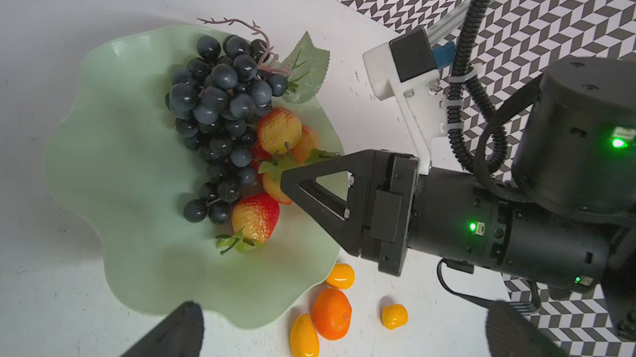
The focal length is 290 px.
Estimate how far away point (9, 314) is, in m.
0.159
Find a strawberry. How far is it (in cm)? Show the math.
Pixel: (279, 125)
Edge pixels: (261, 147), (296, 115)
Apparent size = sqrt((296 - 261)**2 + (147 - 115)**2) = 47 px
Real size ~ 3.9 cm
Distance = focal length * real size / apparent size = 290 * 3.9 / 47 = 24.1 cm
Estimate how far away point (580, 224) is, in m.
0.157
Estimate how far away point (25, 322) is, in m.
0.162
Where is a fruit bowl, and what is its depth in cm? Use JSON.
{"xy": [123, 171], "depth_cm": 21.4}
